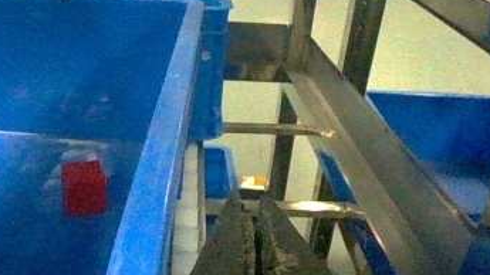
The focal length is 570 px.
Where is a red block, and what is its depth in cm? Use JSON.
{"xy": [81, 177], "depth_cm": 50.7}
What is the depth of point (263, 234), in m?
0.089
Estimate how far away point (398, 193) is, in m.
0.578
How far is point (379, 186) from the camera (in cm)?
61.5
